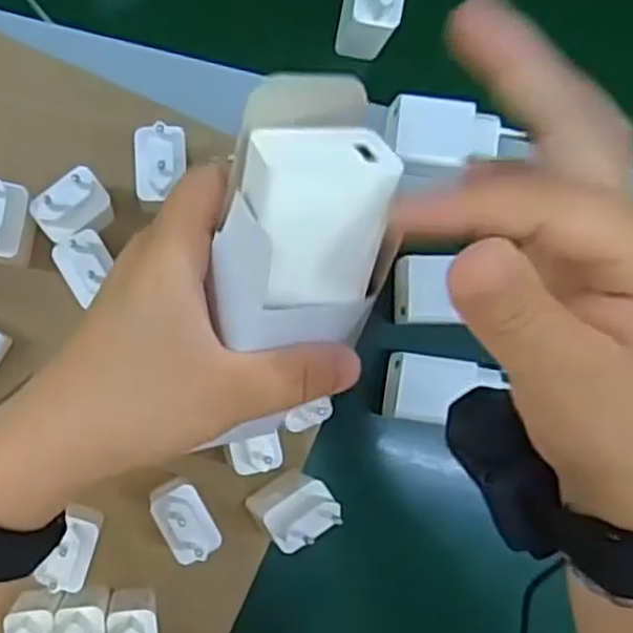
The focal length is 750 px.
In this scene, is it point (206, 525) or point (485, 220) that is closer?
point (485, 220)

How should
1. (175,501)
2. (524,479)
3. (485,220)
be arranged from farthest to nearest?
1. (175,501)
2. (524,479)
3. (485,220)

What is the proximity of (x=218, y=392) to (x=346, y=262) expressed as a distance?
54 mm

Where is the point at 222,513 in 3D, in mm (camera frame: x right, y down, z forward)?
(-59, 120, 445)

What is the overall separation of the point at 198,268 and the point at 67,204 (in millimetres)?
171

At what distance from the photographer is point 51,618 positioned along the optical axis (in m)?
0.377

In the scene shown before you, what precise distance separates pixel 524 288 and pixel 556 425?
0.050 metres

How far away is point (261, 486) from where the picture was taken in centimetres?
45.0

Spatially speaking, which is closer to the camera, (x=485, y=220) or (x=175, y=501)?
(x=485, y=220)

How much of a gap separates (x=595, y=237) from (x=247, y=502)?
294mm

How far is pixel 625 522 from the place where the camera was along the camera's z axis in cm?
24.5

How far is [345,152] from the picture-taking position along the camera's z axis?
8.60 inches

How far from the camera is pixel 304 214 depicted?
0.213 metres

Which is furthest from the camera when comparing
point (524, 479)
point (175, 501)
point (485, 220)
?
point (175, 501)

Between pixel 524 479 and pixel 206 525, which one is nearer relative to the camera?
pixel 524 479

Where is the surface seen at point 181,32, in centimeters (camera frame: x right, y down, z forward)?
(-10.7, -21.4, 58.4)

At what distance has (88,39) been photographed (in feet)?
1.489

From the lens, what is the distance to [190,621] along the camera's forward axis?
0.435 metres

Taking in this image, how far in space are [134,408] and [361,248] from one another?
8.2cm

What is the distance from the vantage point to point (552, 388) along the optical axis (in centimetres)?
21.7

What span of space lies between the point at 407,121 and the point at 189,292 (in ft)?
0.872

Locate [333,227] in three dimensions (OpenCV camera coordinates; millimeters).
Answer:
(3, -24, 217)

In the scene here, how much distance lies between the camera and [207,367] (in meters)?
0.229
